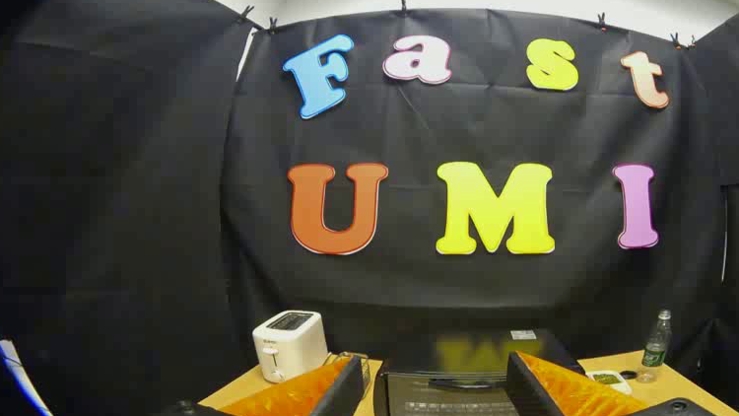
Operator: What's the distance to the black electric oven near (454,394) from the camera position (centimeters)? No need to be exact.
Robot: roughly 38cm
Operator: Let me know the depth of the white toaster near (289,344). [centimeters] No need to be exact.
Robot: roughly 60cm
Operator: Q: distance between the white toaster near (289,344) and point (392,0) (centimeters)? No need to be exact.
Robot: roughly 140cm
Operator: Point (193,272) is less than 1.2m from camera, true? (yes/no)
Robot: yes
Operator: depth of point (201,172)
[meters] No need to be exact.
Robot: roughly 0.89m
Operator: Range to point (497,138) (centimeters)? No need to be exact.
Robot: roughly 86cm
